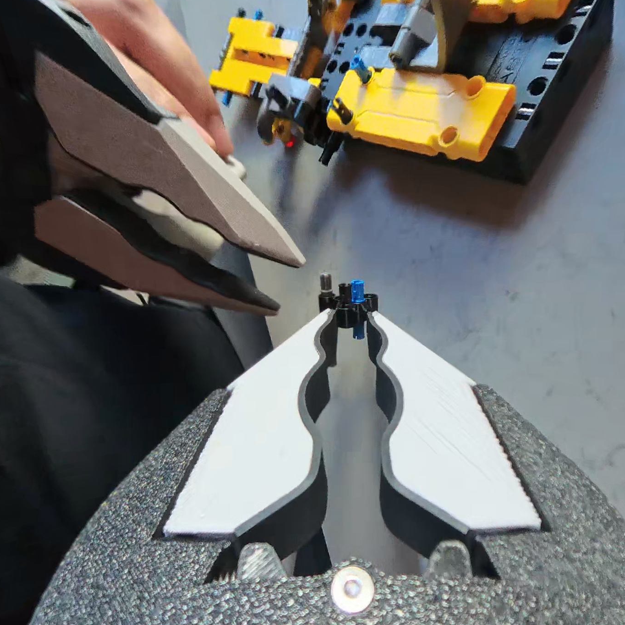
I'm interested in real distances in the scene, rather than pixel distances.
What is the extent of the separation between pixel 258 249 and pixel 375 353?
0.197ft

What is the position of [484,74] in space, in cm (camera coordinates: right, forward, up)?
(6.1, 13.1, 8.1)

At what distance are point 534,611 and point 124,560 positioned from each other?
6.1 centimetres

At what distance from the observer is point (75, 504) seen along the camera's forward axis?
0.23 meters

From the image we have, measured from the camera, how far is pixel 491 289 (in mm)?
137

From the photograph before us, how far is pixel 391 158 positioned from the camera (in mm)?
183

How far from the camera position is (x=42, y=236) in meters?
0.17

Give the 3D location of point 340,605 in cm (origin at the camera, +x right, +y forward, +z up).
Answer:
(0.4, 4.6, -4.0)

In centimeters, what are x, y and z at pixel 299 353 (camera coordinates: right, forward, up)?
(-0.3, 10.9, -1.3)

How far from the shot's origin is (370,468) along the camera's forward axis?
154 millimetres

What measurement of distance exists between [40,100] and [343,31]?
0.12 m

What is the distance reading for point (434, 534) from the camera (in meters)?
0.06

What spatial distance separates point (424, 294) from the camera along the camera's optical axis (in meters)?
0.15

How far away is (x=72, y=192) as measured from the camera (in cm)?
16.0

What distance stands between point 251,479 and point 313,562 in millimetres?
201

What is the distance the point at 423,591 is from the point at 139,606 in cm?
4.1

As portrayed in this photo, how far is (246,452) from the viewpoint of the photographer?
3.01 inches
